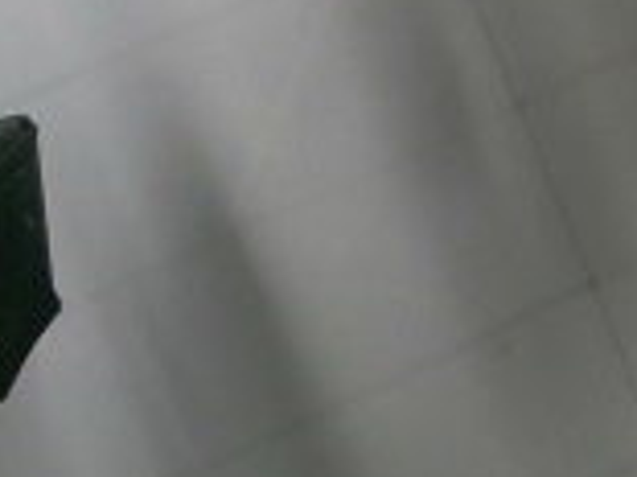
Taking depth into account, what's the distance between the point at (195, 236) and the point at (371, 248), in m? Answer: 0.026 metres.
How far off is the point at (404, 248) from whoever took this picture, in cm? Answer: 13.5 centimetres.
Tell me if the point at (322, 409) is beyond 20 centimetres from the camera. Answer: Nope.
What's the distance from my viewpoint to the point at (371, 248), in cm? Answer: 13.5 centimetres.
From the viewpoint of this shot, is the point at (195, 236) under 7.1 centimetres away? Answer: Nope.
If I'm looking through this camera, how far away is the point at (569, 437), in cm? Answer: 14.3 centimetres.
